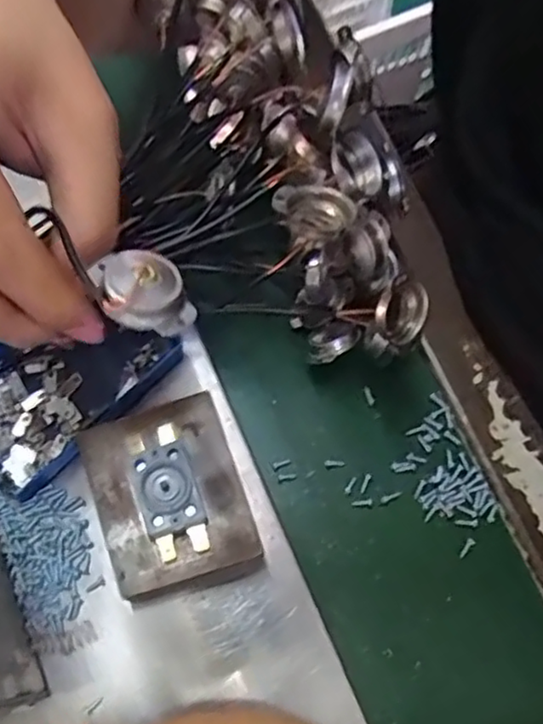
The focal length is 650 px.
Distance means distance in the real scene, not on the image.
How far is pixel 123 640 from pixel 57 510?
2.75 inches

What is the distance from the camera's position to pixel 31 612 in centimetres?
27.4

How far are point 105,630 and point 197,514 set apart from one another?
0.240 feet

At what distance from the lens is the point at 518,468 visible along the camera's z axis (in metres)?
0.335

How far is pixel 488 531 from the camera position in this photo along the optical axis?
1.061 ft

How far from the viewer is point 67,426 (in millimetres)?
308

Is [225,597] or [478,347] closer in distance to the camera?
[225,597]

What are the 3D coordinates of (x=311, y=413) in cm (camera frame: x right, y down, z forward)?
(1.9, 2.9, 34.4)

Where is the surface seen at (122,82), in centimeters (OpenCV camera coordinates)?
(-9.1, -15.9, 41.7)

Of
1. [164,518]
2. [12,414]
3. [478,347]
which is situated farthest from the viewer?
[478,347]

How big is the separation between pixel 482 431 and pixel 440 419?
0.068ft

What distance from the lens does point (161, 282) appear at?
199 millimetres

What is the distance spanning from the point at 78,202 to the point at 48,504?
0.500 ft

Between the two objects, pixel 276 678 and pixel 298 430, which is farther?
pixel 298 430

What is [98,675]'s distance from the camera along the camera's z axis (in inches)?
10.47

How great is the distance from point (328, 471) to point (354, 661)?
0.304 ft

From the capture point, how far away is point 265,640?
0.276 meters

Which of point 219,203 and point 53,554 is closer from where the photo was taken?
point 53,554

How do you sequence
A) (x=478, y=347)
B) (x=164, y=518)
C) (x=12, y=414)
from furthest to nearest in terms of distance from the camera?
(x=478, y=347)
(x=12, y=414)
(x=164, y=518)

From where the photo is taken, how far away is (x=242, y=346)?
349 mm

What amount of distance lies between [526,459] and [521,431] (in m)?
0.014

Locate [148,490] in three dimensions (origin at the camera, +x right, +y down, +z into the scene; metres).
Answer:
(-0.052, 0.055, 0.266)

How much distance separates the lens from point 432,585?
0.312m
